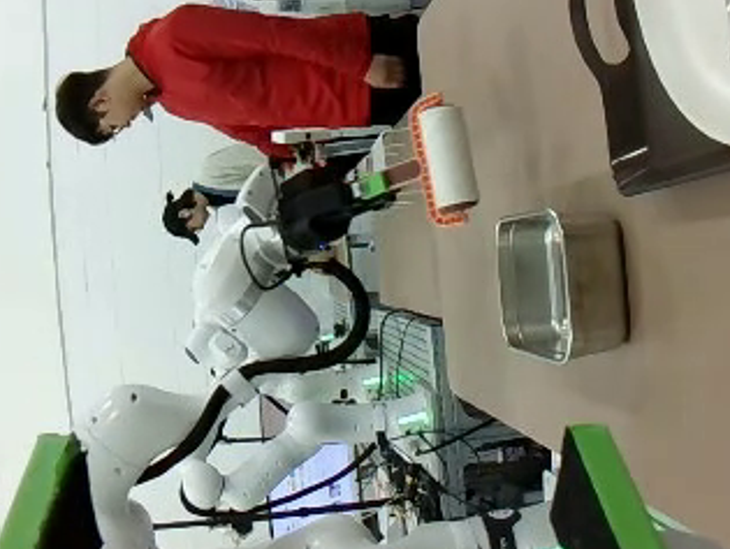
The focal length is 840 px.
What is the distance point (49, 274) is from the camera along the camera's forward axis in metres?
5.007

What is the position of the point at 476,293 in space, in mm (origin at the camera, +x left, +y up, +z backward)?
(-149, -25, -1118)

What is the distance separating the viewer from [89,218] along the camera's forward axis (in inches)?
199.81

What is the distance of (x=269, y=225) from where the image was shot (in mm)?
1025

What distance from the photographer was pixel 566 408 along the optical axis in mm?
809

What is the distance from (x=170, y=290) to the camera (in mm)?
5199

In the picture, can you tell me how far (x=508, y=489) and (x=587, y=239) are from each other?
5.810 feet

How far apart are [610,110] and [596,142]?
85mm

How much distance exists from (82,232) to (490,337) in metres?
4.445

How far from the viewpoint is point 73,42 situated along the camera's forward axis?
5093mm

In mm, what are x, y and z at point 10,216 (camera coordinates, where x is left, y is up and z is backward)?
(2229, 349, -4955)

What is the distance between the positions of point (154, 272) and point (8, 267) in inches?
36.89

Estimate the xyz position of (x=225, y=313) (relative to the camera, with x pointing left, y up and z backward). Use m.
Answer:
(0.174, -0.050, -1.044)

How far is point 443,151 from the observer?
825 millimetres

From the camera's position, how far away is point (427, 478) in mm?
2286

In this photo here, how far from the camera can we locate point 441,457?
220.7 cm
